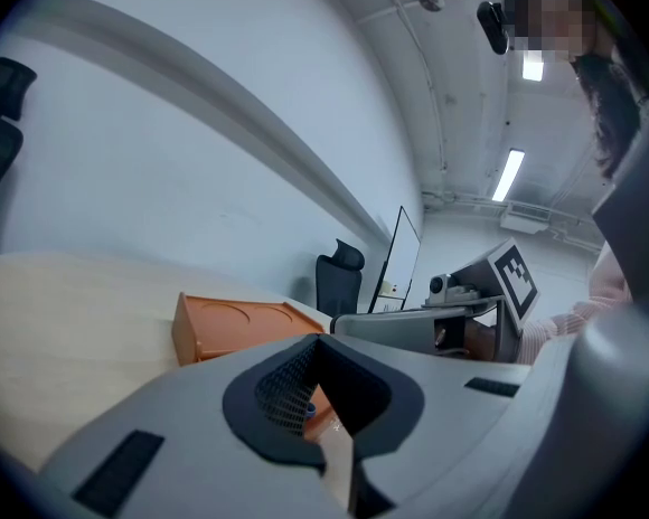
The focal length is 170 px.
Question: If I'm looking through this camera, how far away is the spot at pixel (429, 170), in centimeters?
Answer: 247.0 cm

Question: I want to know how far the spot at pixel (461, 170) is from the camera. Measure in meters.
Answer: 2.254 m

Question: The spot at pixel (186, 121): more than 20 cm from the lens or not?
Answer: yes

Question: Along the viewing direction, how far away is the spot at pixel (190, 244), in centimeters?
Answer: 57.9 cm

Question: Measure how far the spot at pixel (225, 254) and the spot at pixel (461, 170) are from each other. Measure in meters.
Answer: 3.579 m

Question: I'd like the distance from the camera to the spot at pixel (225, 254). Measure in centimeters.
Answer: 71.7 cm

